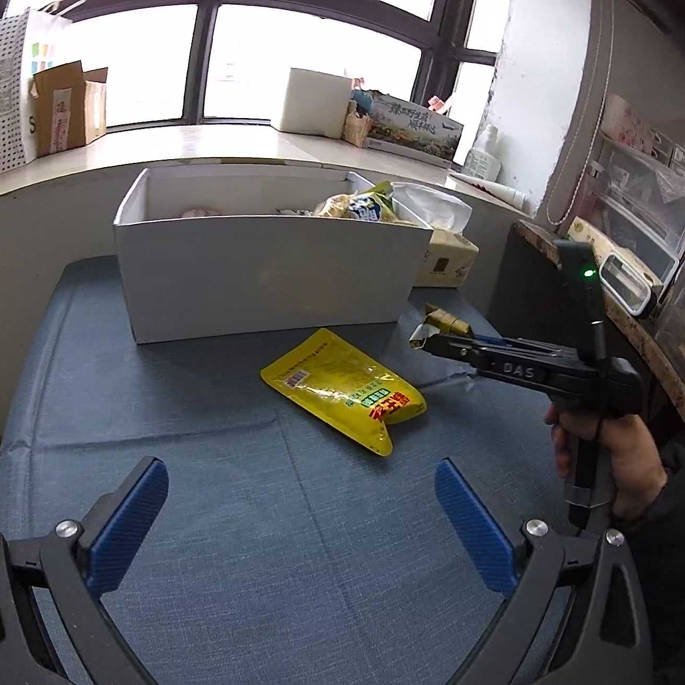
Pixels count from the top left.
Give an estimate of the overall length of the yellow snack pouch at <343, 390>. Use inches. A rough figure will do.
Somewhere around 5 in.
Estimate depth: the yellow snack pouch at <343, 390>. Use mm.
About 258 mm from the camera.
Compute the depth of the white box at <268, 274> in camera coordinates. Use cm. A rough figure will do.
Around 27 cm.
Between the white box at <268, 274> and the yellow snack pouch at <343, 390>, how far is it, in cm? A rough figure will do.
approx 12 cm
